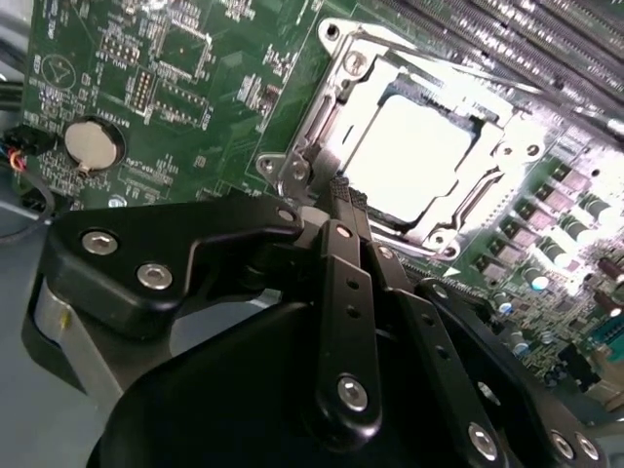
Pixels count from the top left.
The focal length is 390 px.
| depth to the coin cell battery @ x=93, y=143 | 15 centimeters. |
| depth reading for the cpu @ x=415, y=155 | 15 centimeters. |
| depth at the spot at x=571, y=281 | 19 centimeters. |
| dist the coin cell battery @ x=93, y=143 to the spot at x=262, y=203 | 9 centimeters. |
